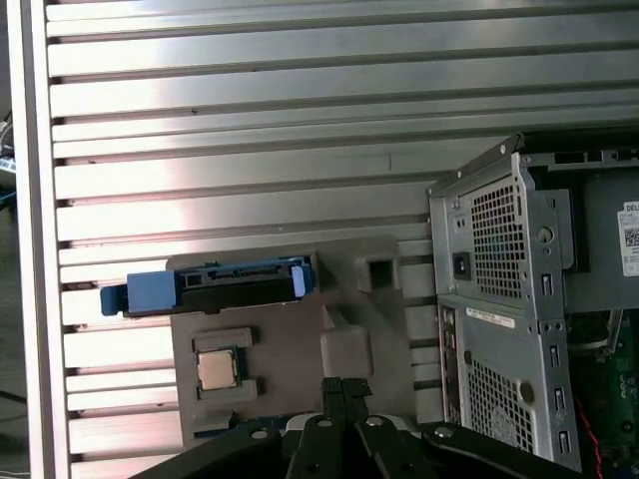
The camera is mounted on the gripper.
Let me know the depth of the spot at pixel (431, 82).
A: 22.9 centimeters
B: 39.0 centimeters
-> B
camera to the spot at pixel (399, 386) distance pls
A: 307.0 centimeters
B: 151.8 centimeters
C: 37.1 centimeters
D: 75.0 centimeters
-> C
Is the distance from the camera to the spot at pixel (504, 65) smaller than the distance from the camera to the spot at pixel (428, 433)?
A: Yes
B: No
-> B
How far off is the spot at pixel (622, 436) from whoever took this picture?
A: 36.1 centimeters
B: 68.7 centimeters
-> A
Less than 70 centimeters between the lens and the spot at pixel (288, 414)?
A: No
B: Yes
-> B
Where along the depth axis is the spot at pixel (120, 401), counting from the camera?
A: 54.6 centimeters
B: 37.0 centimeters
-> B
